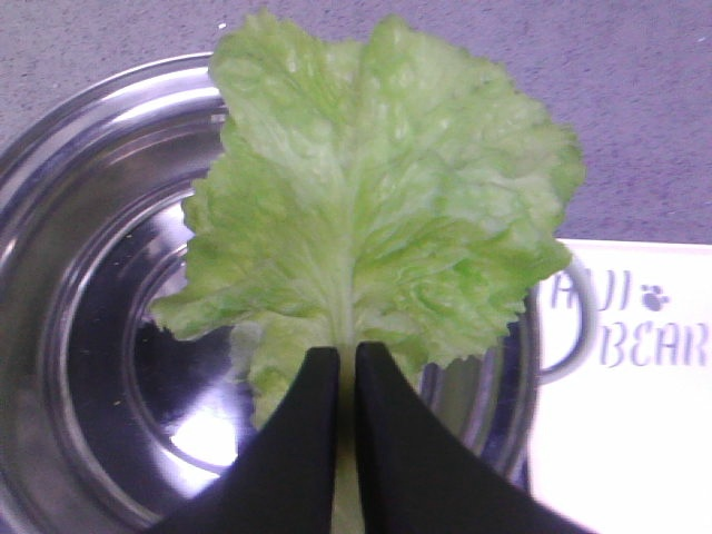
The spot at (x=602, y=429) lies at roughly 35.5cm from the camera.
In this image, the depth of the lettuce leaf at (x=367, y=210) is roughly 14.7cm.
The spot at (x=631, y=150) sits 43.1cm from the camera.
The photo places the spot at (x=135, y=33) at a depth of 40.3cm.
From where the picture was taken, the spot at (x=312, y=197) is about 14.7cm away.
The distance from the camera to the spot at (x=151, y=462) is 26.7cm.
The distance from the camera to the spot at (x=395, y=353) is 14.4cm.
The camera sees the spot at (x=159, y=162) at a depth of 27.2cm.
